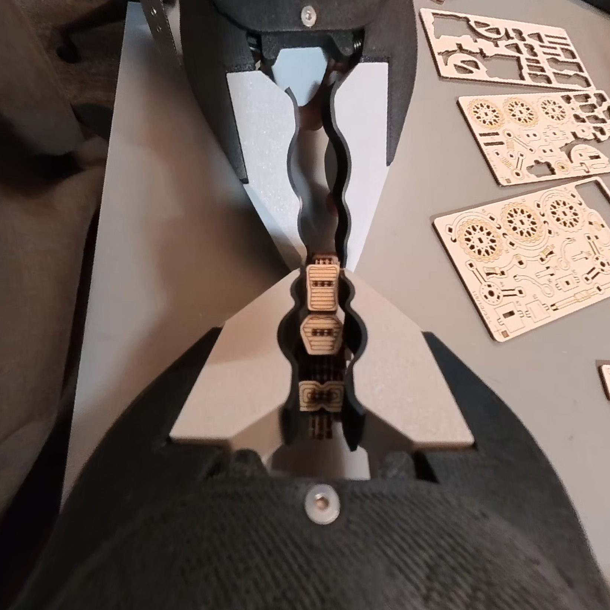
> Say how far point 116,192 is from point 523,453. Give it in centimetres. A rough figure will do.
22
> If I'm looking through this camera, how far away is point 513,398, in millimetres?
169
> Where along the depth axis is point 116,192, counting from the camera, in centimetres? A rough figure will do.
18
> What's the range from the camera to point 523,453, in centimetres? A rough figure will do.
6
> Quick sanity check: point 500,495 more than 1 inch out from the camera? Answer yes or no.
yes
